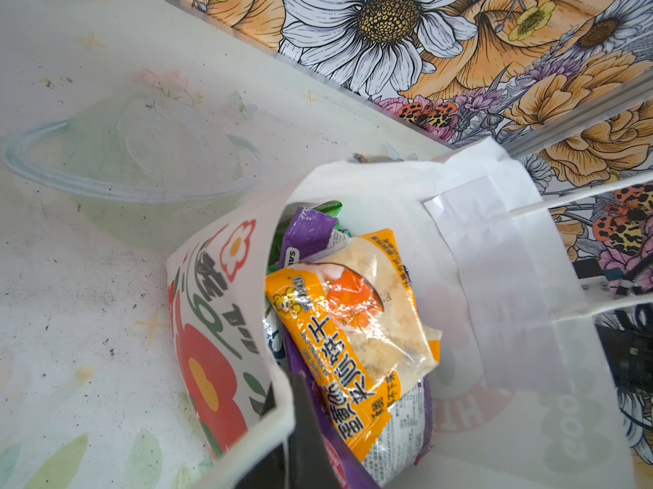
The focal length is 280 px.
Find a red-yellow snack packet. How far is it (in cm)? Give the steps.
Location: (342, 297)
Edges: (324, 251), (392, 403)
Span in pixels = sqrt((392 - 324)^2 + (403 - 251)^2) = 167 px
Real span ≈ 7.8 cm
Depth = focal length * real span / span in pixels = 280 * 7.8 / 167 = 13.1 cm
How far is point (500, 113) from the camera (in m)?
0.695
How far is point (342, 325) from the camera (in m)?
0.130
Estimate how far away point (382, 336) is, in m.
0.137
